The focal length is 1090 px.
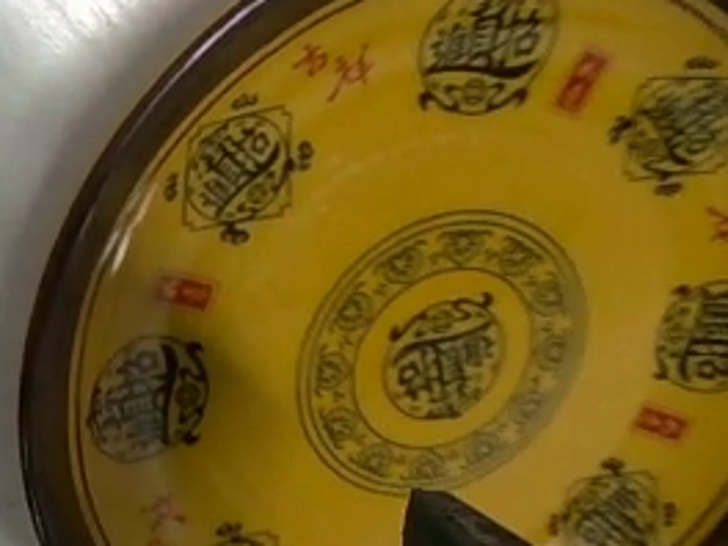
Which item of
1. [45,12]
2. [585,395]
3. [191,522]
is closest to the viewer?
[45,12]

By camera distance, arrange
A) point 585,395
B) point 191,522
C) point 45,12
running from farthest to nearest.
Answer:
point 585,395 → point 191,522 → point 45,12

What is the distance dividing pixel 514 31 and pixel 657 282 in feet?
0.192

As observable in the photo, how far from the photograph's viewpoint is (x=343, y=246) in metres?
0.180

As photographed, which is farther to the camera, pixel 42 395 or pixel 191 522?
pixel 191 522

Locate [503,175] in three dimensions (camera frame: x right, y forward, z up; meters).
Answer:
(0.022, 0.188, 0.016)

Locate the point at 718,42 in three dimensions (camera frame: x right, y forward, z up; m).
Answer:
(0.054, 0.188, 0.035)

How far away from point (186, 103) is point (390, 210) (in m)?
0.042

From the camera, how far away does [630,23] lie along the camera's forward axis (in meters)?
0.182

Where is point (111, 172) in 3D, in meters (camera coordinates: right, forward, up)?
(-0.036, 0.152, 0.014)

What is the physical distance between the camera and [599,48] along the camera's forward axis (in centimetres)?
18.3

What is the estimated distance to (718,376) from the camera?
0.219 metres

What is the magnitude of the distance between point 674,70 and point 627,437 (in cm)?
7.0

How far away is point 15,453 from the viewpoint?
172mm

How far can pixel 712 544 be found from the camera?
0.224 meters

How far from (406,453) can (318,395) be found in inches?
0.91

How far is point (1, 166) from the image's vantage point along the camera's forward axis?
15.6 centimetres

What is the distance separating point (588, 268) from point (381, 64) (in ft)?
0.187

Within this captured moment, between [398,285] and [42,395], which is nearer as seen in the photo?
[42,395]

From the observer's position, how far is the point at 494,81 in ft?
0.590

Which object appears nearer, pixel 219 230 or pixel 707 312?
pixel 219 230

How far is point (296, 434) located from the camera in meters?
0.189

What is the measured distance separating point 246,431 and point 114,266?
1.64 inches
